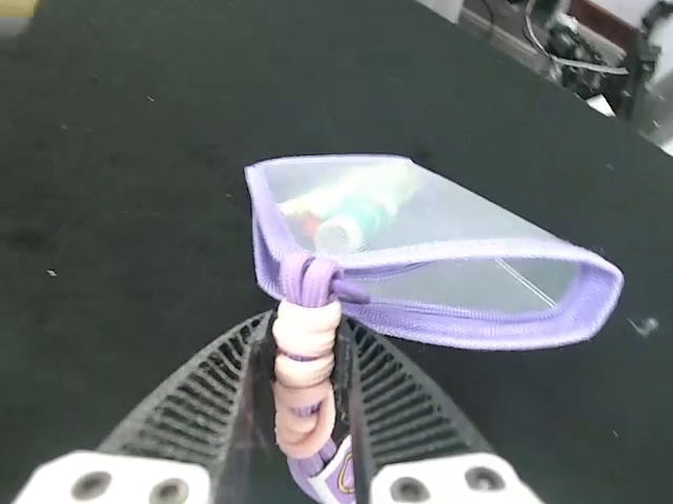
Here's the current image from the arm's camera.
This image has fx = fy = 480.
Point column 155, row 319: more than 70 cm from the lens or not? No
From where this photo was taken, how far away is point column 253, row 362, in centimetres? ~10.9 cm
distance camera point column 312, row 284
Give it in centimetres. ~12.0 cm
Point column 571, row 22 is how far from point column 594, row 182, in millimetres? ~1586 mm
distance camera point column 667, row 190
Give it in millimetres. ~391 mm
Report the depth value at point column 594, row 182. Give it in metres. ~0.382 m
